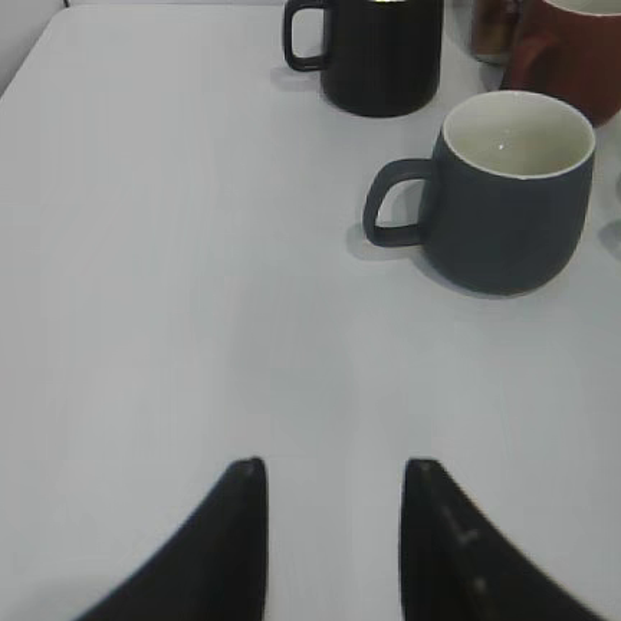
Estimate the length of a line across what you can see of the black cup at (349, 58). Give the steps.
Real span ≈ 11.0 cm
Edges: (285, 58), (439, 58)
Span in the image = 439 - 285 = 154 px
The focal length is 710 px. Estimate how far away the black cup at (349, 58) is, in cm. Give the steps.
Distance from the camera = focal length × real span / span in the image = 710 × 11.0 / 154 = 50.7 cm
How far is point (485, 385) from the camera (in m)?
0.349
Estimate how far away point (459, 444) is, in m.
0.326
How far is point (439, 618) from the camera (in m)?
0.089
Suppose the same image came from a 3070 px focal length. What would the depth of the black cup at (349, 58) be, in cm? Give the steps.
Distance from the camera = focal length × real span / span in the image = 3070 × 11.0 / 154 = 219.3 cm
